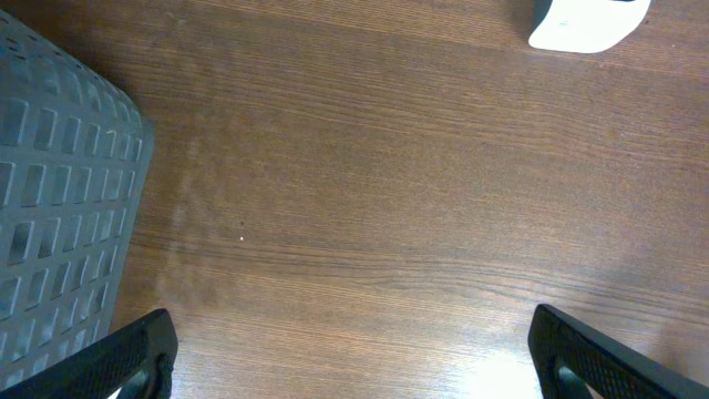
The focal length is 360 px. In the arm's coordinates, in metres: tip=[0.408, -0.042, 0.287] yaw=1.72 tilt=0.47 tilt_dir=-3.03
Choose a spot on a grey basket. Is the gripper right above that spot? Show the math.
Grey basket: pixel (74, 129)
Spot straight below the gripper: (348, 235)
Error right in the image ≈ -0.191 m
Error up in the image ≈ 0.083 m
Image right, in the arm's axes = (cos(yaw), sin(yaw)) = (cos(1.72), sin(1.72)) = (-0.149, 0.989)
Image up, in the arm's axes = (-sin(yaw), cos(yaw)) = (-0.989, -0.149)
Move = error right × image right + error up × image up = -0.191 × (-0.149, 0.989) + 0.083 × (-0.989, -0.149) = (-0.054, -0.201) m
New position = tip + move = (0.408, -0.042) + (-0.054, -0.201) = (0.354, -0.243) m
Length of the move = √((-0.054)² + (-0.201)²) = 0.208 m
Lined up (within 0.02 m)? 0.208 ≥ 0.02, so no
